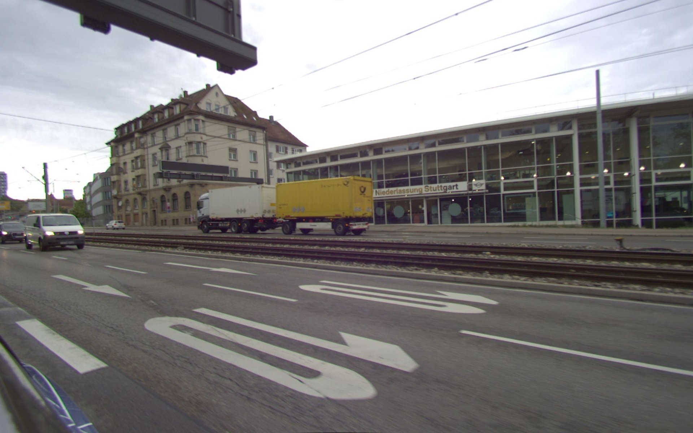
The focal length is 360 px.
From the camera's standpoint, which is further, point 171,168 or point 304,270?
point 171,168

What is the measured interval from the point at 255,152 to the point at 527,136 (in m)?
44.2

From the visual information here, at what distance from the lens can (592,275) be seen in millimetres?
8339

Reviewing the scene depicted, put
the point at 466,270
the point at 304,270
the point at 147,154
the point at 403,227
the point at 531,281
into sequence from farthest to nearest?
the point at 147,154
the point at 403,227
the point at 304,270
the point at 466,270
the point at 531,281

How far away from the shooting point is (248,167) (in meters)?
60.2

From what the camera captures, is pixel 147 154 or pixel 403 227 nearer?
pixel 403 227

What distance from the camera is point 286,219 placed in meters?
27.7

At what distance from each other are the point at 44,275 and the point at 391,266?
10.3 meters

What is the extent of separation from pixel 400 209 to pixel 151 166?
42703mm

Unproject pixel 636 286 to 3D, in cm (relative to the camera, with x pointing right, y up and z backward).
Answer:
(572, -134, -697)

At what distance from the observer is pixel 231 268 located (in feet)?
37.9

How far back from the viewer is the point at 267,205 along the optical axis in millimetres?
28970

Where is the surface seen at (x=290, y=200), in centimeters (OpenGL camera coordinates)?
(-386, 112, -2740)

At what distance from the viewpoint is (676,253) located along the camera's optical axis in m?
11.0

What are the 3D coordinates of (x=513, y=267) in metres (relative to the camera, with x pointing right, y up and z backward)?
(4.50, -1.32, -9.38)

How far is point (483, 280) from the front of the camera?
25.5ft

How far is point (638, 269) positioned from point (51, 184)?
5042 centimetres

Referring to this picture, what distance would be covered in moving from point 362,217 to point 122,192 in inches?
2385

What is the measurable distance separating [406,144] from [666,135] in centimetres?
7101

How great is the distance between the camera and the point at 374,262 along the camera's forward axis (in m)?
11.8

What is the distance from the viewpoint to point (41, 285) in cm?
901

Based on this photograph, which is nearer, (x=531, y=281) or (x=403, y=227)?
(x=531, y=281)

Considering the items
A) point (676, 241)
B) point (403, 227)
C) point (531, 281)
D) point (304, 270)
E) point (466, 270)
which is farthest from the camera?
point (403, 227)
